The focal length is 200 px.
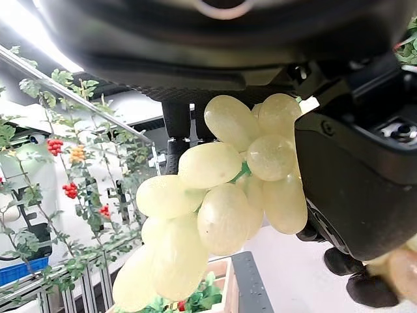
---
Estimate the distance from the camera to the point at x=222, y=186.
roughly 3.6 in
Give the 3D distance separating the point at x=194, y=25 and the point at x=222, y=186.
roughly 2.5 in
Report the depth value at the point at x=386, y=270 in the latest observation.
roughly 4.2 in
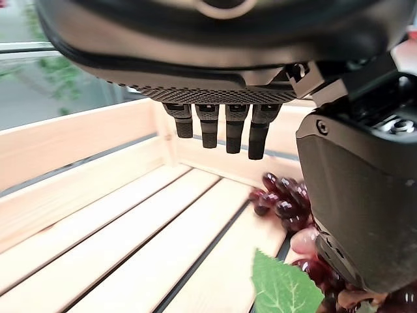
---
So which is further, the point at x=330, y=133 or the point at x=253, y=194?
the point at x=253, y=194
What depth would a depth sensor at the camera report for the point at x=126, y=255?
roughly 9.0 in
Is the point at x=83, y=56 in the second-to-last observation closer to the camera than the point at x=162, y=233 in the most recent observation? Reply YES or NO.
YES
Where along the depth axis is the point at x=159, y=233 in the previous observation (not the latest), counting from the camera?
roughly 3.8 in
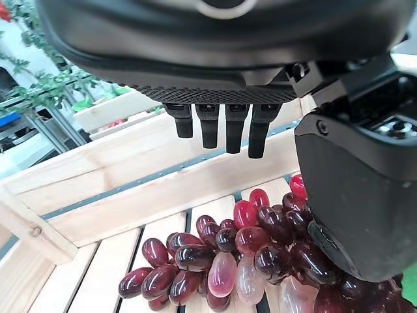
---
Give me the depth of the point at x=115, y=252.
roughly 10.5 in
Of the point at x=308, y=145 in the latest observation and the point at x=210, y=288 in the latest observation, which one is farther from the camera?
the point at x=210, y=288 in the latest observation
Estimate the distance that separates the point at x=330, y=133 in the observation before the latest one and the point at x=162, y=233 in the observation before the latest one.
roughly 9.5 in
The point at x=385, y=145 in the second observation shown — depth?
roughly 2.0 in
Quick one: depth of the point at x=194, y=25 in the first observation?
roughly 1.8 in
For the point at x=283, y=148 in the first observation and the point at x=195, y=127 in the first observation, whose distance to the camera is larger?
the point at x=195, y=127 in the first observation
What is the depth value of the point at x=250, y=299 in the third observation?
roughly 5.7 in
